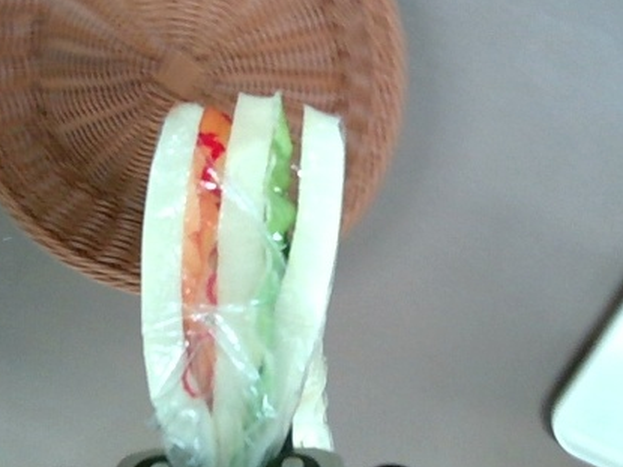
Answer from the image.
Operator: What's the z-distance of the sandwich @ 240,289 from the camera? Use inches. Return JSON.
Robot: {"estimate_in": 5.2}
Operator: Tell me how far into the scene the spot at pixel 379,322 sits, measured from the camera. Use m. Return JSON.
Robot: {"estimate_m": 0.452}
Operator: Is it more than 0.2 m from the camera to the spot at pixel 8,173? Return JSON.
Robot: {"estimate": true}
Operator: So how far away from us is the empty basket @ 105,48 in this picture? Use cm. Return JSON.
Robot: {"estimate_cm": 39.0}
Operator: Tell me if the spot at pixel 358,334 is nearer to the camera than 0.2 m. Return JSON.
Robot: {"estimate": false}
